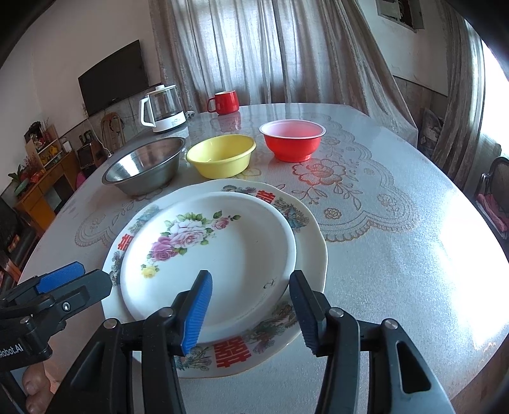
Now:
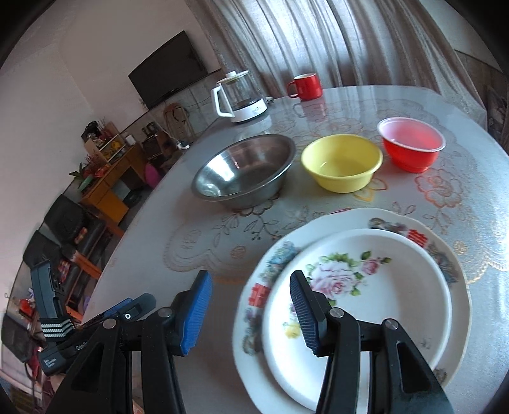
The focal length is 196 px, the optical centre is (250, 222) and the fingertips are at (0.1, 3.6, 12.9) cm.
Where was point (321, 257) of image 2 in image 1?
[178, 215]
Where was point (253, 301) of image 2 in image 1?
[121, 246]
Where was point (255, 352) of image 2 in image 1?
[116, 284]
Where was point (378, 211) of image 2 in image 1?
[233, 180]
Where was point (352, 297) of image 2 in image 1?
[201, 246]
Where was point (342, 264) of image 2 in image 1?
[197, 222]
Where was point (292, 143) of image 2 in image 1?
[183, 142]
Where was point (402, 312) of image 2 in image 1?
[248, 257]
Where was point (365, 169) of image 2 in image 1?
[235, 155]
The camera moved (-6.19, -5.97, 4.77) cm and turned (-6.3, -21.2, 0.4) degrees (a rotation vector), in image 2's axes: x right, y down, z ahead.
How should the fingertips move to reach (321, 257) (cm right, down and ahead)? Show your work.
In image 1: (178, 215)
Lens distortion: too large to triangulate
Depth ~ 16.1 cm
Right of the camera ~ 6.2 cm
Down from the camera ~ 3.0 cm
Offset = (right, down, depth) - fingertips = (6.2, 3.0, 16.1) - (0.1, 3.6, 12.9) = (6.1, -0.6, 3.2) cm
Would the fingertips close on that exact spot? no
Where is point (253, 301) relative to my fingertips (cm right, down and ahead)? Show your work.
In image 1: (121, 246)
Lens distortion: large, but it mostly cancels out here
Corrected for the turn = (121, 246) rotated by (6.3, 21.2, -0.4) degrees = (208, 223)
Disparity in y = 223 - 301 = -78 px
Pixels from centre = 223 - 222 = 1 px
Depth = (focal length * move down - pixels from centre * move ahead) / disparity = (196 * (-5.97) - 1 * 4.77) / (-78) = (-1170.12 - 4.77) / (-78) = -1174.89 / (-78) = 15.1 cm
Right of the camera ~ 0.3 cm
Down from the camera ~ 6.4 cm
Offset = (right, down, depth) - fingertips = (0.3, 6.4, 15.1) - (0.1, 3.6, 12.9) = (0.2, 2.8, 2.2) cm
Would the fingertips close on that exact spot? no
